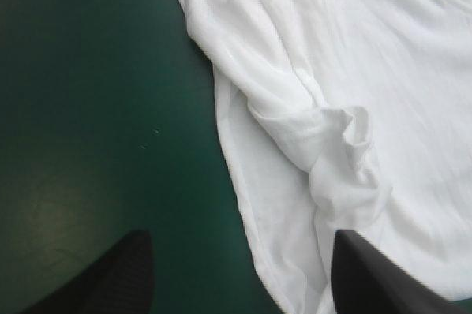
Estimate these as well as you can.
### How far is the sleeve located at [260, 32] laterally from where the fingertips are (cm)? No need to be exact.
Right: 1 cm

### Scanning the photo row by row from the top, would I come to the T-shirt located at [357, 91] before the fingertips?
Yes

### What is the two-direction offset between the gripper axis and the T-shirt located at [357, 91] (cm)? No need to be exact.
Right: 7 cm, up: 2 cm

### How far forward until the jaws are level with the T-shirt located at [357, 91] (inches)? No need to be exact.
Approximately 6 in

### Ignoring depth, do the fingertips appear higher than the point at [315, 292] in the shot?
Yes

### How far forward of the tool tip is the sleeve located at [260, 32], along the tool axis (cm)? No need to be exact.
Approximately 16 cm

